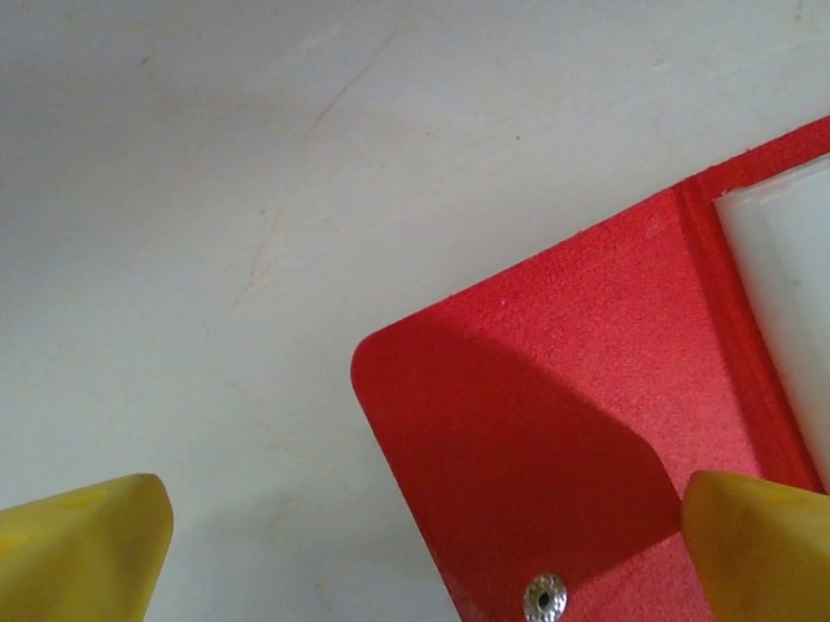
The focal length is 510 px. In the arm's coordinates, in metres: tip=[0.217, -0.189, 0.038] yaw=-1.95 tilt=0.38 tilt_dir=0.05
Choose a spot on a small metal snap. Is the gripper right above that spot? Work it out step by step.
Small metal snap: pixel (546, 595)
Where the gripper would land: (438, 458)
Gap right in the picture ≈ 0.024 m
Gap up in the picture ≈ -0.030 m
Picture right, in the arm's axes = (cos(yaw), sin(yaw)) = (cos(-1.95), sin(-1.95)) = (-0.370, -0.929)
Picture up, in the arm's axes = (-sin(yaw), cos(yaw)) = (0.929, -0.370)
Move = gap right × picture right + gap up × picture up = 0.024 × (-0.370, -0.929) + (-0.030) × (0.929, -0.370) = (-0.037, -0.011) m
New position = tip + move = (0.217, -0.189) + (-0.037, -0.011) = (0.180, -0.200) m
Distance to move = √((-0.037)² + (-0.011)²) = 0.039 m
Lined up (within 0.02 m)? 0.039 ≥ 0.02, so no
